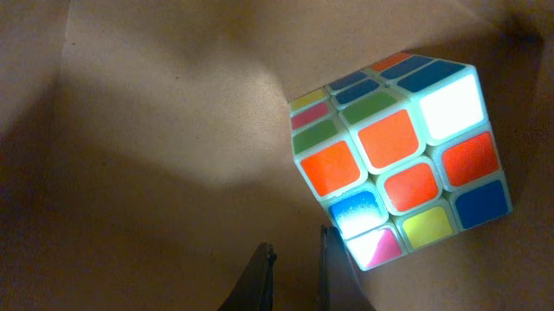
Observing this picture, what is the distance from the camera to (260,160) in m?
0.151

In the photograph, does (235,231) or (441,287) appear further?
(235,231)

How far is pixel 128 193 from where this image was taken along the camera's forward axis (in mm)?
160

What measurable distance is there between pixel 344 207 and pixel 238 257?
4.20 inches

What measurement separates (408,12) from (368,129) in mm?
72

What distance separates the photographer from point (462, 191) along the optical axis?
0.093 metres

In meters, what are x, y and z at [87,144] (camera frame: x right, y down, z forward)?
(-0.098, -0.005, 0.147)

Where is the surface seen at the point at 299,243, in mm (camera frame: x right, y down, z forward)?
(16, 55, 174)

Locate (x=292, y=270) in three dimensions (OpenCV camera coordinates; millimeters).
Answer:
(12, 77, 184)

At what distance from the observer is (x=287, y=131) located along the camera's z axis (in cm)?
14.4

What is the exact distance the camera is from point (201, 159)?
150 mm

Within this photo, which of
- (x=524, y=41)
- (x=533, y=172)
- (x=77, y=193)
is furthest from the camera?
(x=77, y=193)

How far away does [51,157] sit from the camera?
0.150 m

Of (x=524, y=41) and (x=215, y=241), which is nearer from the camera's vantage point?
(x=524, y=41)

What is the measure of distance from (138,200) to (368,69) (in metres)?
0.141

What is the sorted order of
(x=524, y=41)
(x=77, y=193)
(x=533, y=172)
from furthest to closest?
(x=77, y=193)
(x=524, y=41)
(x=533, y=172)

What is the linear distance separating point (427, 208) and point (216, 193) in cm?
10.6

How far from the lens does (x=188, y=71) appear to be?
5.16 inches

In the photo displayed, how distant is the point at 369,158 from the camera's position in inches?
3.48

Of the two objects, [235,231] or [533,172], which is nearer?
[533,172]

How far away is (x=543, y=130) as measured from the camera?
0.102 meters

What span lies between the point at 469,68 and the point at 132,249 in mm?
181
